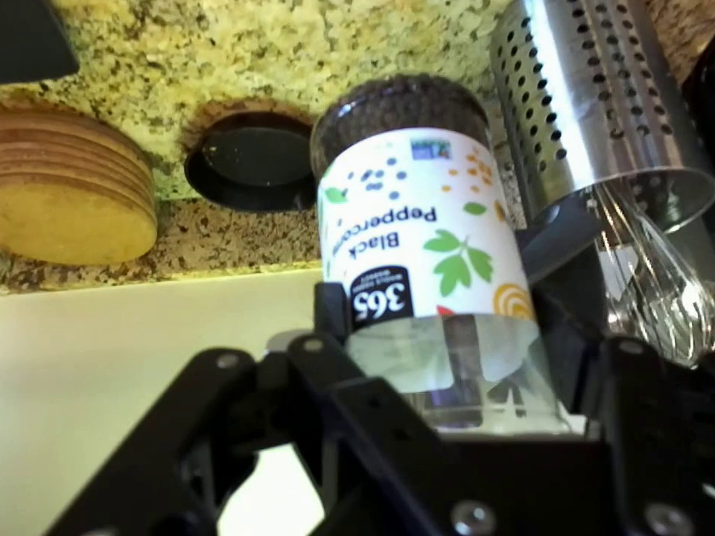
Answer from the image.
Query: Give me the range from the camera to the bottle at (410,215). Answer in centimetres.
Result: 15.1
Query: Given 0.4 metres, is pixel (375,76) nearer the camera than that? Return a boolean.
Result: false
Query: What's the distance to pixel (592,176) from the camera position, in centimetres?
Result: 35.0
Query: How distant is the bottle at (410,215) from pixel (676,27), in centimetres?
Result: 44.6
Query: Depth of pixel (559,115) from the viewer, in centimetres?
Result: 37.9
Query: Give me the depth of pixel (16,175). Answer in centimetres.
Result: 47.4
